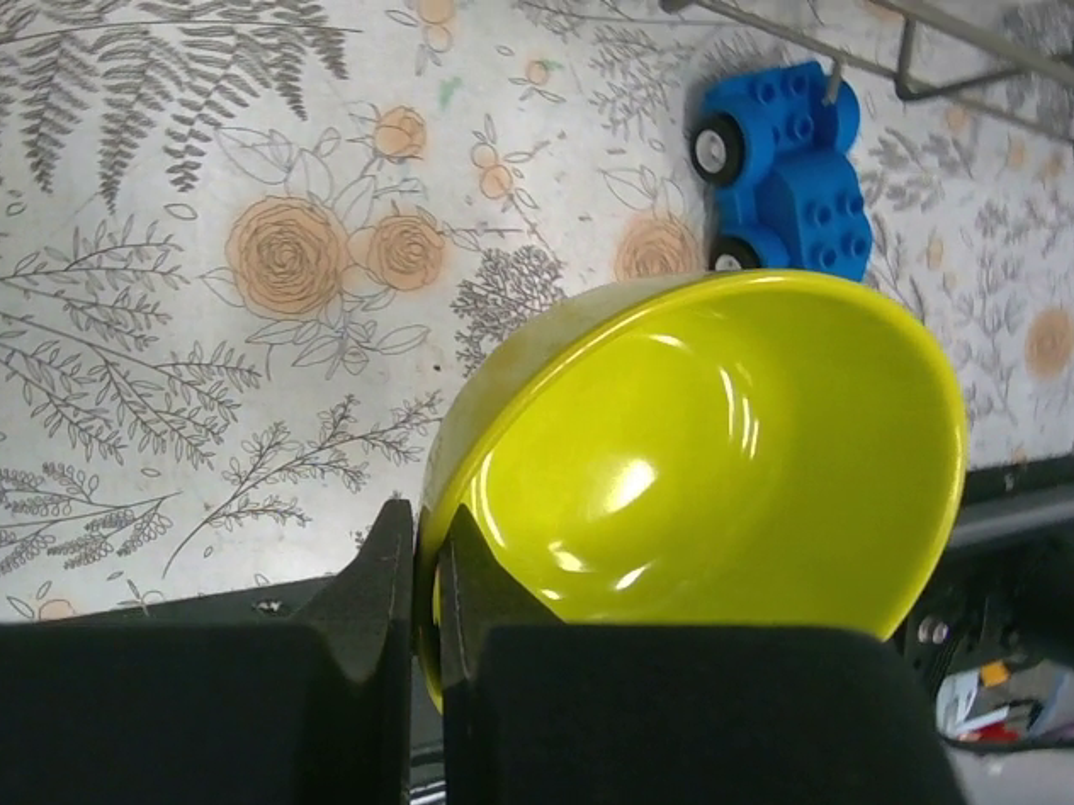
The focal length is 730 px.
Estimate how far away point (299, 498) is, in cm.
25.7
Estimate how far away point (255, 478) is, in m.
0.250
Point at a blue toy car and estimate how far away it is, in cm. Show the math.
Position in the image: (772, 140)
Edges: (712, 184), (854, 169)
Size in the image = sqrt((854 - 712)^2 + (184 - 169)^2) = 143 px
Real size: about 5.2 cm
Depth = focal length * real size / size in the image = 730 * 5.2 / 143 = 26.5 cm
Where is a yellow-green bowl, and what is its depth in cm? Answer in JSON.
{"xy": [697, 454], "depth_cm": 17.6}
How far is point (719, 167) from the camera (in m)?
0.279
